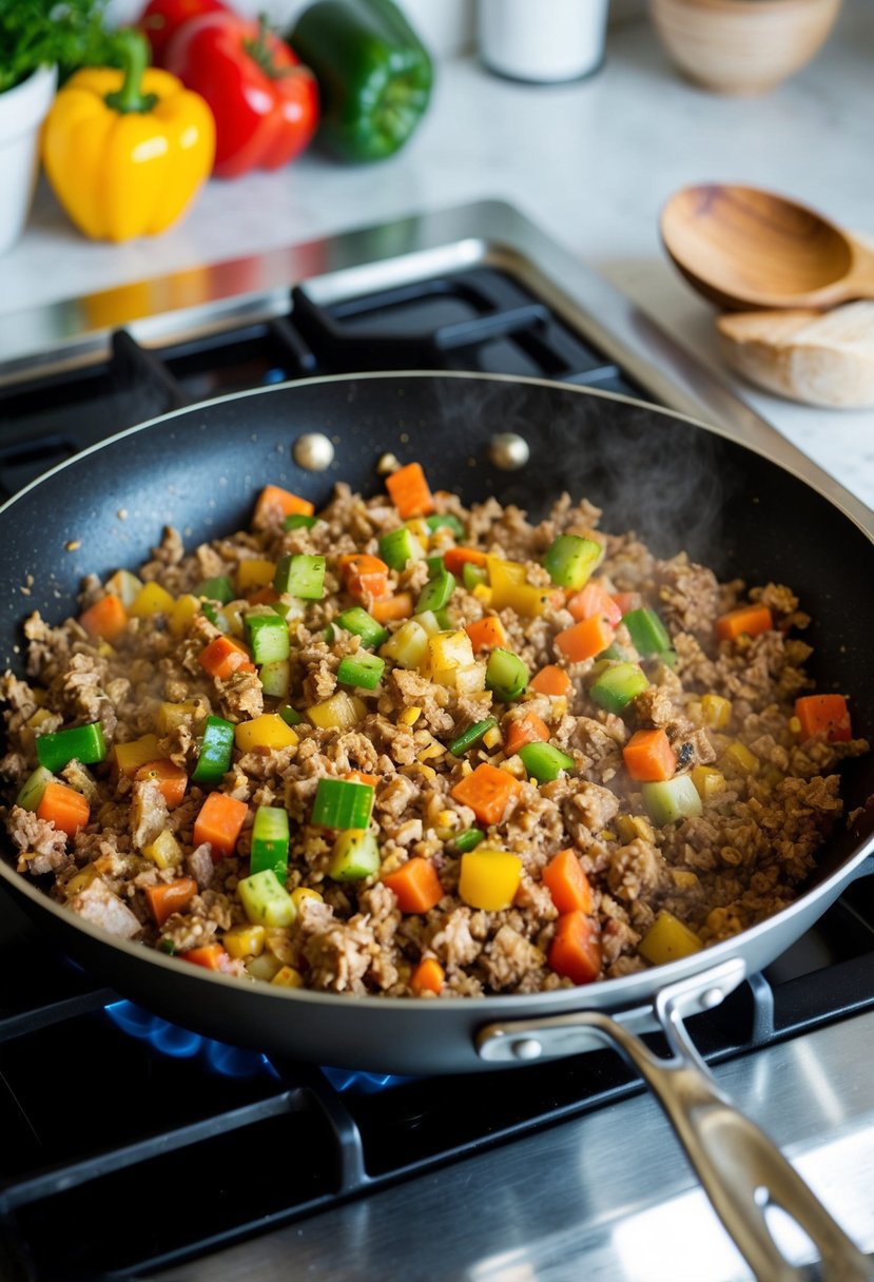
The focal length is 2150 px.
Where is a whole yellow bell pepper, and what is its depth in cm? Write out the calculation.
Location: (127, 147)
Edges: (112, 238), (142, 39)
Apparent size = √((142 − 112)² + (238 − 39)²) = 201 px
Real size ≈ 9.3 cm
Distance = focal length × real size ÷ apparent size = 2150 × 9.3 ÷ 201 = 99.5 cm
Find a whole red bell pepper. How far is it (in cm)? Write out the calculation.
Location: (246, 90)
Edges: (197, 18), (291, 158)
Apparent size = √((291 − 197)² + (158 − 18)²) = 169 px
Real size ≈ 8.1 cm
Distance = focal length × real size ÷ apparent size = 2150 × 8.1 ÷ 169 = 103.0 cm
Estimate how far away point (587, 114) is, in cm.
115.0
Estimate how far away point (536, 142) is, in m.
1.126
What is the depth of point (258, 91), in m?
1.029
